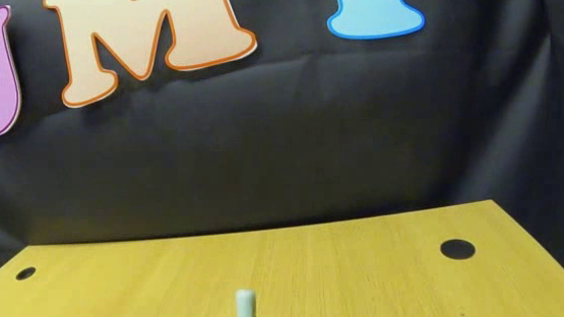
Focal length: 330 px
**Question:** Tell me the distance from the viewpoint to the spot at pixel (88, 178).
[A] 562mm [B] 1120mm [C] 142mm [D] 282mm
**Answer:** A

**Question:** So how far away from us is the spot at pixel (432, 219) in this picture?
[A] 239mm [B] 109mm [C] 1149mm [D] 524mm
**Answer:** D

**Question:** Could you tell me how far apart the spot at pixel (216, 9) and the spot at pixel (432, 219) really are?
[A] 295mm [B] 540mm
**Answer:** B

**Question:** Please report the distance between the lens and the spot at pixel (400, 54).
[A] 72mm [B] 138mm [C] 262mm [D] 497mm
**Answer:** D

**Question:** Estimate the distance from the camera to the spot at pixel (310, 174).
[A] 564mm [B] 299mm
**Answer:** A

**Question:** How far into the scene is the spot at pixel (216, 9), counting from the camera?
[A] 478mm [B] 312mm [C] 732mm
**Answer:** A

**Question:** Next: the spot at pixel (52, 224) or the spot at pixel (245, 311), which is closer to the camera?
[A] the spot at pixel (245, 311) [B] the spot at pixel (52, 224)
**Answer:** A

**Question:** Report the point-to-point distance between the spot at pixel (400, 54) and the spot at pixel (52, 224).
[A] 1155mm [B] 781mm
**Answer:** B

